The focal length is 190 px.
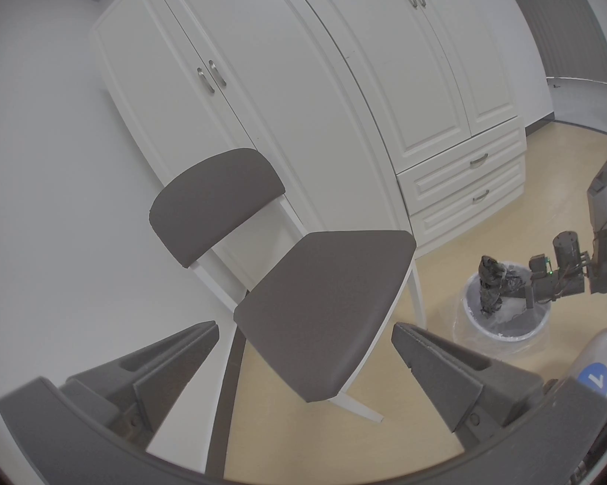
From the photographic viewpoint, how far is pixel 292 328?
1.147 ft

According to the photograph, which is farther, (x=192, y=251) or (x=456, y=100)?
(x=456, y=100)

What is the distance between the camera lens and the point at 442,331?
0.545 meters

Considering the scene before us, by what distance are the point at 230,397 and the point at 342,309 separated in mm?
791

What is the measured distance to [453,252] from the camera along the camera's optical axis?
75.9 centimetres

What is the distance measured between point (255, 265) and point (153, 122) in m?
0.713

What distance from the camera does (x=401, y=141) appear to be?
1.913 feet

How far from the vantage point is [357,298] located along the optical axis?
1.083ft

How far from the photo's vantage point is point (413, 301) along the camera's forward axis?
1.646 feet

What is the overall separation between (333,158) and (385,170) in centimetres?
19.6

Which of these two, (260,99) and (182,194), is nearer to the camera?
(182,194)

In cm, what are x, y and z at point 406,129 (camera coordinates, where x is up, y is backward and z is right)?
(39.5, -56.2, 36.8)

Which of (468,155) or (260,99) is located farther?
(468,155)

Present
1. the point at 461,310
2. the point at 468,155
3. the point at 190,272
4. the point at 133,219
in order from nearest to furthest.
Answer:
1. the point at 461,310
2. the point at 468,155
3. the point at 133,219
4. the point at 190,272

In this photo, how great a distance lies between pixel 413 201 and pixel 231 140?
71.4cm

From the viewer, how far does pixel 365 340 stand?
0.880 ft

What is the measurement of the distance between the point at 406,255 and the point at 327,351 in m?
0.235

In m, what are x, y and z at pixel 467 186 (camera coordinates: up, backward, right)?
(0.234, -0.656, 0.714)

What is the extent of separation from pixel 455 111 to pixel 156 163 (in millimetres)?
1177

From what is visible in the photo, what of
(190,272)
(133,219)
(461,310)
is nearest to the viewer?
(461,310)

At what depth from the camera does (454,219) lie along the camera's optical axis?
74.2 cm

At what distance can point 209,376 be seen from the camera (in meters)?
0.673

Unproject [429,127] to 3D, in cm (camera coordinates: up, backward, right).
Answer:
(41.5, -55.2, 46.7)
